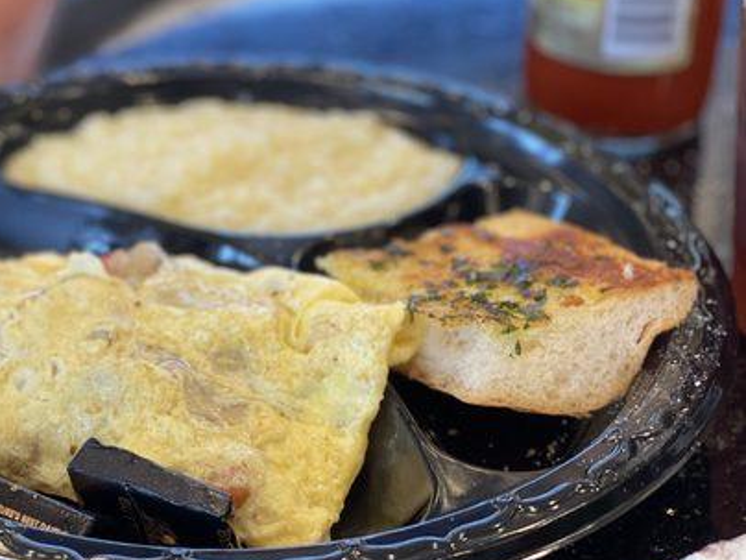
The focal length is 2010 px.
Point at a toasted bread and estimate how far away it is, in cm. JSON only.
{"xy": [521, 311], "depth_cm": 53.5}
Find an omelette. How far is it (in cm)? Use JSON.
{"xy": [150, 377], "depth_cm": 51.4}
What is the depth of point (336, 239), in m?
0.61
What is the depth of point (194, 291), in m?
0.56
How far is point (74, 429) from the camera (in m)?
0.51
